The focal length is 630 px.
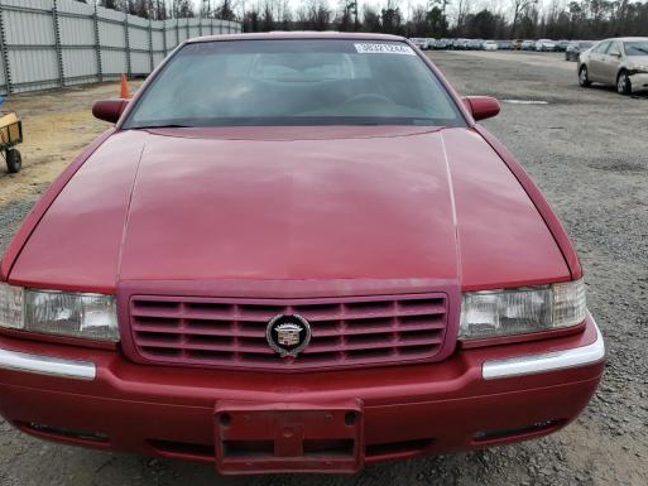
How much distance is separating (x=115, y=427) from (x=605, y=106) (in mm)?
14638

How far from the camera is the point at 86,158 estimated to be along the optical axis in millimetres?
2459

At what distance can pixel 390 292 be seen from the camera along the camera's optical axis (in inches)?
66.5

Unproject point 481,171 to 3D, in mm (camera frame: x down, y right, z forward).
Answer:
(-264, 579, 2328)

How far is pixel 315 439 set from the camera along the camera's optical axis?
1623 mm

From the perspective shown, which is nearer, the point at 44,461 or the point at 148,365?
the point at 148,365

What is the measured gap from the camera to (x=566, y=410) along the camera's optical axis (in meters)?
1.84

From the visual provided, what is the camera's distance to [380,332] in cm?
170

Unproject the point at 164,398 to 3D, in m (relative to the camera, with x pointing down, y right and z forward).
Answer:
(0.42, -0.43, 1.65)

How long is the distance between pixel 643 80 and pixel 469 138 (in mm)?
15776

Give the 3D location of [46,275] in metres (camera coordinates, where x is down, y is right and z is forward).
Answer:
(0.09, -0.80, 1.78)

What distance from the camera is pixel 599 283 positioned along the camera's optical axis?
3.97 metres

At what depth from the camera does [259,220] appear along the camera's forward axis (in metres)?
1.89

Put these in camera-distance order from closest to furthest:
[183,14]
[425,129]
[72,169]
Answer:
[72,169]
[425,129]
[183,14]

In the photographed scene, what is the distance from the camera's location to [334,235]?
1.83 m

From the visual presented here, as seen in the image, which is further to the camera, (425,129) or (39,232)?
(425,129)

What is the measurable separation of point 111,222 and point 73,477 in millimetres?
960

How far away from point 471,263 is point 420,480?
2.89 ft

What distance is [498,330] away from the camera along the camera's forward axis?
180 centimetres

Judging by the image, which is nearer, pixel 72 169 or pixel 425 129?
pixel 72 169

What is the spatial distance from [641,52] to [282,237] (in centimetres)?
1769

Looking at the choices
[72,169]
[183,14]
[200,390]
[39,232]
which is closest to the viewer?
[200,390]

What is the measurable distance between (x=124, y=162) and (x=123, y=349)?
2.93 feet
